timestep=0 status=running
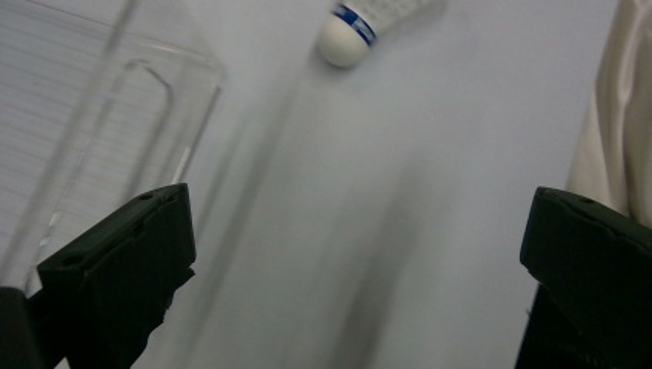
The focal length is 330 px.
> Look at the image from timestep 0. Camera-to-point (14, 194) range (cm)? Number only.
17.7
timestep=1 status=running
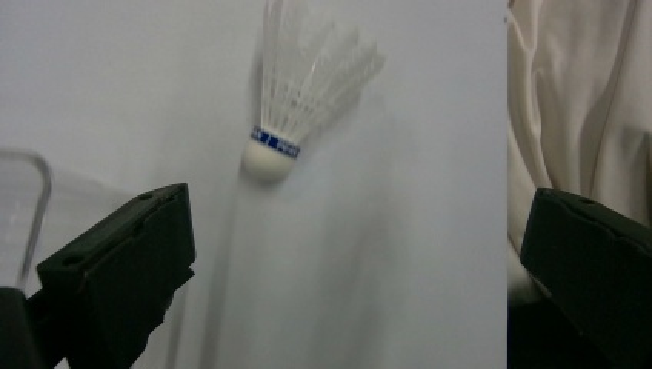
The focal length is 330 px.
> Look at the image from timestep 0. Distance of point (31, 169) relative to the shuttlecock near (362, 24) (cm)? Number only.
18.9
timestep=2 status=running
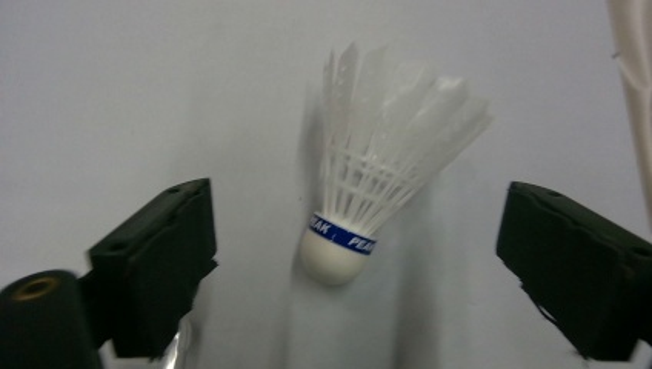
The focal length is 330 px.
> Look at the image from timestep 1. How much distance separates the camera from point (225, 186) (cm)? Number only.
18.1
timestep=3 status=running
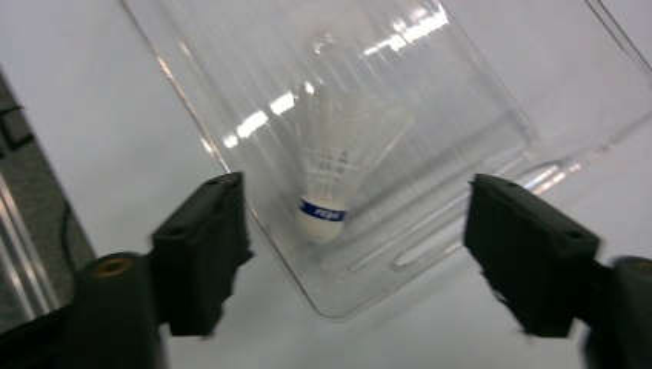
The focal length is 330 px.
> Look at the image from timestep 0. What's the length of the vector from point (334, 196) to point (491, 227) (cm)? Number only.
8.1
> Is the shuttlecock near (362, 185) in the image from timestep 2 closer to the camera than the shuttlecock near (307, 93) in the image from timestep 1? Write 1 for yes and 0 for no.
1
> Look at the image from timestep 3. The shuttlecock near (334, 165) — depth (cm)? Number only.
17.9
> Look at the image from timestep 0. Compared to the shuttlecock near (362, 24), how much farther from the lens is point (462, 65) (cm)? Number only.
2.5
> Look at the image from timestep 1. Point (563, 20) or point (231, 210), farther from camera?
point (563, 20)
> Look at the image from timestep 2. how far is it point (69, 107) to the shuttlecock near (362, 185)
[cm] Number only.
15.9
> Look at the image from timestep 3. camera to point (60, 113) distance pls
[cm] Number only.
21.3
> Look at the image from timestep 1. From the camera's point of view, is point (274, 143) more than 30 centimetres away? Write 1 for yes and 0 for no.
0
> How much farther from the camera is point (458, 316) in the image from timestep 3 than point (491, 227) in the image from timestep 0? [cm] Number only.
2.6
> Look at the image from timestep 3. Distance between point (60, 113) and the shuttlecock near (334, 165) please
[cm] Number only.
18.2
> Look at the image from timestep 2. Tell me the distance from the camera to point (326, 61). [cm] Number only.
17.0
